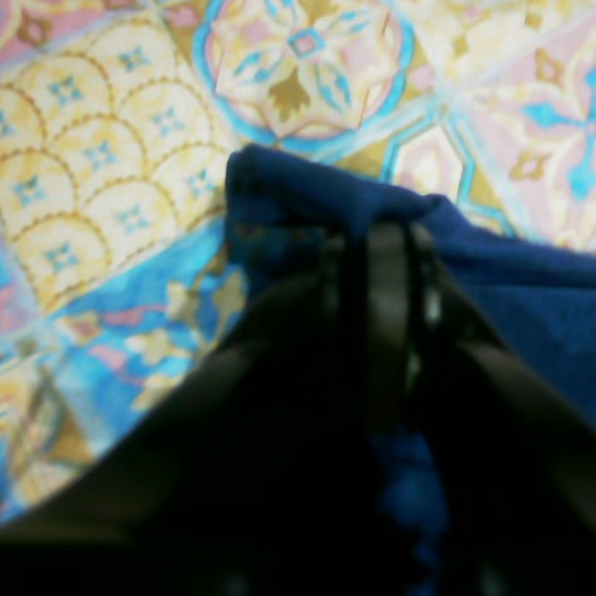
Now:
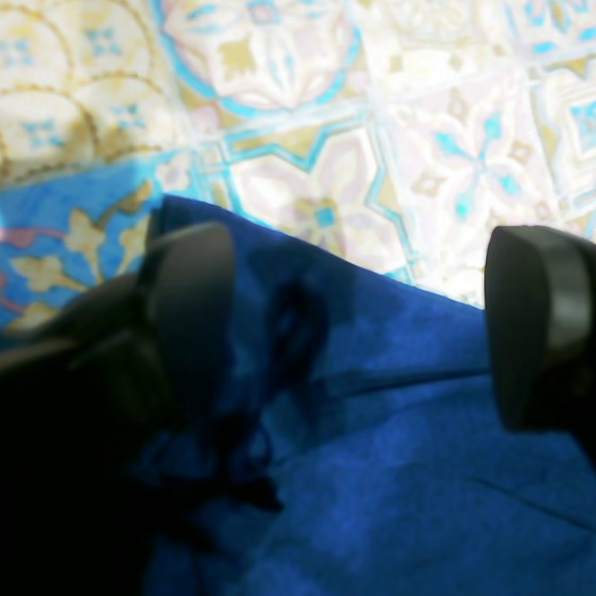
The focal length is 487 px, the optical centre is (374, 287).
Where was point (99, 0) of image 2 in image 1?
[157, 86]
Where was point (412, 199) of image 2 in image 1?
[512, 188]
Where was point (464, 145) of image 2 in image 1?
[566, 110]
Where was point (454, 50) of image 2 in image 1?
[528, 7]
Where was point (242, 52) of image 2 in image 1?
[293, 88]
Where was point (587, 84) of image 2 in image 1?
out of view
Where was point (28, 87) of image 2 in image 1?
[114, 181]
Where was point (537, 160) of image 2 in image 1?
out of view
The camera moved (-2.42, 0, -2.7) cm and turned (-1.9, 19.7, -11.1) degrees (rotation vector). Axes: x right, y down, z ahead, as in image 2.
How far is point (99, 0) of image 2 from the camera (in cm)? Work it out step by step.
Match in image 1: (157, 86)
Lens distortion: small
With the camera's turn undone = (157, 86) rotated by (1.9, -19.7, 11.1) degrees = (-34, -53)
Shift in x = -34 - 99 = -133 px
Pixels from centre = -34 - 374 = -408 px
Depth = (focal length * move right - pixels from centre * move ahead) / shift = (487 * (-2.42) - (-408) * (-2.7)) / (-133) = (-1178.54 - 1101.6) / (-133) = -2280.14 / (-133) = 17.1 cm
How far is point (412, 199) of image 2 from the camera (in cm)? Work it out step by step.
Match in image 1: (512, 188)
Lens distortion: small
With the camera's turn undone = (512, 188) rotated by (1.9, -19.7, 11.1) degrees = (360, 187)
Shift in x = 360 - 412 = -52 px
Pixels from centre = 360 - 374 = -14 px
Depth = (focal length * move right - pixels from centre * move ahead) / shift = (487 * (-2.42) - (-14) * (-2.7)) / (-52) = (-1178.54 - 37.8) / (-52) = -1216.34 / (-52) = 23.4 cm
